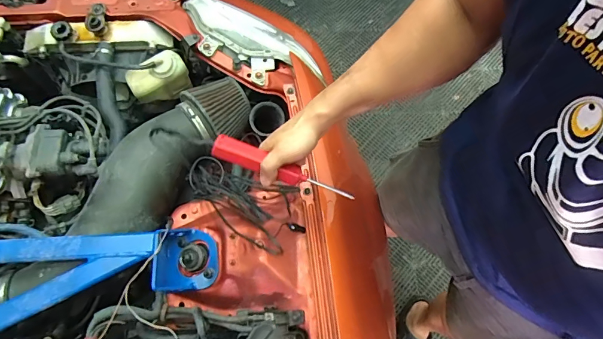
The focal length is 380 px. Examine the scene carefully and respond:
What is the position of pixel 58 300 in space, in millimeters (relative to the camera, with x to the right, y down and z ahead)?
(-400, 215, 611)

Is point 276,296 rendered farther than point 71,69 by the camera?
No

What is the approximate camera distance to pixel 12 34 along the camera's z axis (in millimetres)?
921

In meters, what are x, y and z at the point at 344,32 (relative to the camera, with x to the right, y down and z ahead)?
(0.188, -0.607, 1.704)

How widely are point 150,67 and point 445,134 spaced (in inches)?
26.50

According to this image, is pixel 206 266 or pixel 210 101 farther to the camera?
pixel 210 101

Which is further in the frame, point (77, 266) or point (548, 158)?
point (77, 266)

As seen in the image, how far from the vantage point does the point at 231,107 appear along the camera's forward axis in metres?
0.842

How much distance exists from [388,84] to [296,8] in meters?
1.390

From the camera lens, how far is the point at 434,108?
785 mm

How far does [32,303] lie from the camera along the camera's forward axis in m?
0.611

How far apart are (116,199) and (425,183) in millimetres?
554

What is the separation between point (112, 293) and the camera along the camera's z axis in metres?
0.895

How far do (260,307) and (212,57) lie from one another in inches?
21.71

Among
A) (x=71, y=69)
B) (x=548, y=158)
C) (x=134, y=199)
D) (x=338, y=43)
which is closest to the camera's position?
(x=548, y=158)

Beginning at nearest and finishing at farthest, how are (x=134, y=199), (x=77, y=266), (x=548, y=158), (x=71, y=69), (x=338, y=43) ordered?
(x=548, y=158)
(x=77, y=266)
(x=134, y=199)
(x=71, y=69)
(x=338, y=43)

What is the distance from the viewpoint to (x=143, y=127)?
79.2 cm

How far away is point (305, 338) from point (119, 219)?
40.2 centimetres

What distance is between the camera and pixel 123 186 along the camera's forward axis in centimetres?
71.8

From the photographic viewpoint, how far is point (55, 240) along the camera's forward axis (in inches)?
25.23

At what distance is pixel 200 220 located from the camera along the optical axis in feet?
2.409

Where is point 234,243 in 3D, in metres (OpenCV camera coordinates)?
(-0.118, 0.131, 0.671)

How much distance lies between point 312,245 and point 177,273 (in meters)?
0.260
